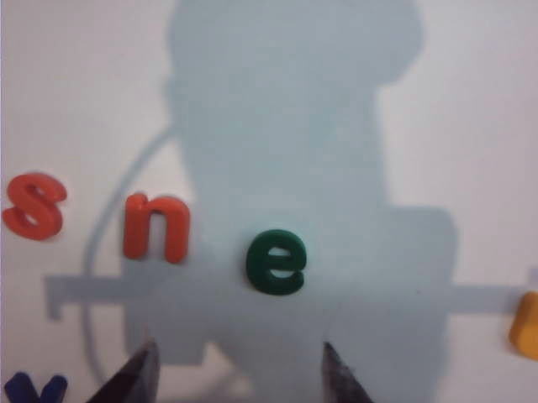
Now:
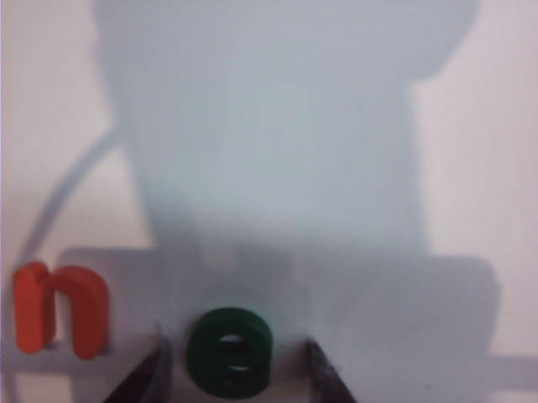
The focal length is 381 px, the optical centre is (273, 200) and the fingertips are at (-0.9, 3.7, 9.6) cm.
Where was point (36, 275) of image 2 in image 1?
[141, 201]
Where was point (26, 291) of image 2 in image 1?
[133, 212]
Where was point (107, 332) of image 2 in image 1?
[188, 245]
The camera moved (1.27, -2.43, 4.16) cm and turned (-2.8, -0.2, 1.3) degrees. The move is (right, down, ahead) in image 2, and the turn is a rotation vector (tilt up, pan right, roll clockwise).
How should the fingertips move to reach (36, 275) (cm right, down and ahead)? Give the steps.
Match in image 1: (141, 201)
Lens distortion: small
Corrected for the turn = (141, 201) rotated by (2.8, 0.2, -1.3) degrees = (142, 185)
Shift in x = 142 - 36 = 106 px
Pixels from centre = 142 - 273 = -131 px
Depth = (focal length * move right - pixels from centre * move ahead) / shift = (381 * 1.27 - (-131) * 4.16) / 106 = (483.87 - (-544.96)) / 106 = 1028.83 / 106 = 9.7 cm
Right of the camera = (x - centre x) * depth / focal length = (36 - 273) * 9.7 / 381 = -6.0 cm
Down from the camera = (y - centre y) * depth / focal length = (275 - 200) * 9.7 / 381 = 1.9 cm
From the fingertips = (right, down, depth) - fingertips = (-6.0, 1.9, 9.7) - (-0.9, 3.7, 9.6) = (-5.1, -1.8, 0.1) cm
Between the fingers? no
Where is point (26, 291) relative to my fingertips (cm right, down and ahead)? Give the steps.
Match in image 1: (133, 212)
Lens distortion: small
Corrected for the turn = (133, 212) rotated by (2.8, 0.2, -1.3) degrees = (135, 197)
Shift in x = 135 - 26 = 109 px
Pixels from centre = 135 - 273 = -138 px
Depth = (focal length * move right - pixels from centre * move ahead) / shift = (381 * 1.27 - (-138) * 4.16) / 109 = (483.87 - (-574.08)) / 109 = 1057.95 / 109 = 9.7 cm
Right of the camera = (x - centre x) * depth / focal length = (26 - 273) * 9.7 / 381 = -6.3 cm
Down from the camera = (y - centre y) * depth / focal length = (291 - 200) * 9.7 / 381 = 2.3 cm
From the fingertips = (right, down, depth) - fingertips = (-6.3, 2.3, 9.7) - (-0.9, 3.7, 9.6) = (-5.4, -1.4, 0.1) cm
Between the fingers? no
